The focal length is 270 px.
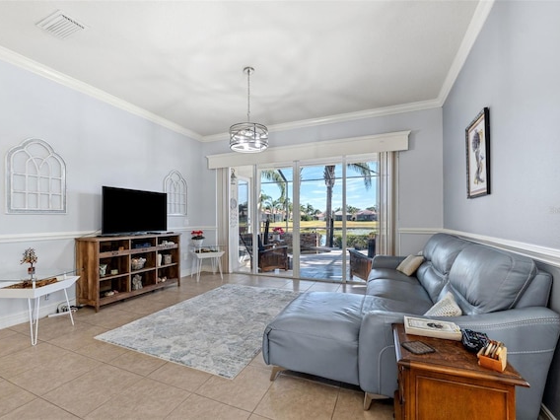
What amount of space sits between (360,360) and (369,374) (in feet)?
0.29

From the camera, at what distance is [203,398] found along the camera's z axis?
1772 millimetres

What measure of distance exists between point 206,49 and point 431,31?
2.25 meters

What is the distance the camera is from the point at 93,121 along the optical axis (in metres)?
3.72

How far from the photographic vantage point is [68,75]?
3.33m

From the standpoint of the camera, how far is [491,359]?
3.59 ft

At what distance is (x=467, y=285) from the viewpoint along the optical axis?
1.83 m

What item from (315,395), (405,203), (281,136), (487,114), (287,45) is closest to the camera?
(315,395)

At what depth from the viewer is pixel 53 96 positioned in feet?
10.7

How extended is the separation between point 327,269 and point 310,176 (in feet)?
5.85

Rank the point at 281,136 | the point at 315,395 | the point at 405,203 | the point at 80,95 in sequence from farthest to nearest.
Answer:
the point at 281,136 → the point at 405,203 → the point at 80,95 → the point at 315,395

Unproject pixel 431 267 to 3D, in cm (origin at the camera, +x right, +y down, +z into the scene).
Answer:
(165, 63, 303)

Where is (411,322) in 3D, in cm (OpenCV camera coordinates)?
(69, 59, 145)

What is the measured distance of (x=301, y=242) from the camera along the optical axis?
5.24m

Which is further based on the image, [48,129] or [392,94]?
[392,94]

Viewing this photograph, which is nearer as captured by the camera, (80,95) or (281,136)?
(80,95)

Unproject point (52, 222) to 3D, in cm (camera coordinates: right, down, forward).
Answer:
(-284, 15, 324)

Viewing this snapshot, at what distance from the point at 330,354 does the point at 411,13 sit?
113 inches

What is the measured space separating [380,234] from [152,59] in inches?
162

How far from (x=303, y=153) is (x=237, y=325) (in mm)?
3291

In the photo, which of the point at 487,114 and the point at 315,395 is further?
the point at 487,114

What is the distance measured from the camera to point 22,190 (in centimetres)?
296

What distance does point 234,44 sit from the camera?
9.10 feet
